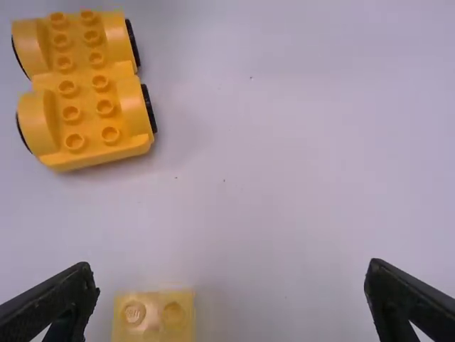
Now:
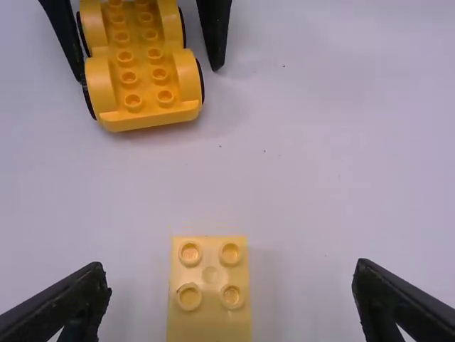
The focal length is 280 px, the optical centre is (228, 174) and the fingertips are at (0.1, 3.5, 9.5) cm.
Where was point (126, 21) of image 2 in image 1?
[70, 42]
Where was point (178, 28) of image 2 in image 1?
[125, 47]
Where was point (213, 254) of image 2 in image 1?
[156, 313]
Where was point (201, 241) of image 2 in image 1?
[143, 299]
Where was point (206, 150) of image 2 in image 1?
[161, 184]
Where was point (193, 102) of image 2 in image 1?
[142, 136]
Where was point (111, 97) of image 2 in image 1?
[49, 140]
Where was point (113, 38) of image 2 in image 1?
[54, 63]
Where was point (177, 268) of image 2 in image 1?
[119, 329]
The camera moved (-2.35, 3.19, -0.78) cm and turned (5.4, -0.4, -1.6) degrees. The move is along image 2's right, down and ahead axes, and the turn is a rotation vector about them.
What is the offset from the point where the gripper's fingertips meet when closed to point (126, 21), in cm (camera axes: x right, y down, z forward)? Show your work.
Same point in image 1: (70, 42)
Lens distortion: small
Corrected for the turn = (70, 42) rotated by (-5.4, 0.4, 1.6) degrees = (82, 69)
Shift in y = 69 - 21 = 48 px
Pixels from centre = 69 - 174 = -105 px
Depth = (focal length · move down - pixels from centre · move ahead) / shift = (280 · 3.19 - (-105) · (-0.78)) / 48 = (893.2 - 81.9) / 48 = 811.3 / 48 = 16.9 cm
Right of the camera = (x - centre x) · depth / focal length = (126 - 228) · 16.9 / 280 = -6.2 cm
Down from the camera = (y - centre y) · depth / focal length = (21 - 174) · 16.9 / 280 = -9.2 cm
From the fingertips = (right, down, depth) - fingertips = (-6.2, -9.2, 16.9) - (0.1, 3.5, 9.5) = (-6.3, -12.7, 7.4) cm
If I closed now, would that point be between the fingertips? no
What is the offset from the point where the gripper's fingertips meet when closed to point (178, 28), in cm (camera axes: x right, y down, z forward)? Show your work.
Same point in image 1: (125, 47)
Lens distortion: small
Corrected for the turn = (125, 47) rotated by (-5.4, 0.4, 1.6) degrees = (134, 75)
Shift in y = 75 - 28 = 47 px
Pixels from centre = 75 - 174 = -99 px
Depth = (focal length · move down - pixels from centre · move ahead) / shift = (280 · 3.19 - (-99) · (-0.78)) / 47 = (893.2 - 77.22) / 47 = 815.98 / 47 = 17.4 cm
Right of the camera = (x - centre x) · depth / focal length = (178 - 228) · 17.4 / 280 = -3.1 cm
Down from the camera = (y - centre y) · depth / focal length = (28 - 174) · 17.4 / 280 = -9.1 cm
From the fingertips = (right, down, depth) - fingertips = (-3.1, -9.1, 17.4) - (0.1, 3.5, 9.5) = (-3.2, -12.6, 7.9) cm
If I closed now, would that point be between the fingertips? no
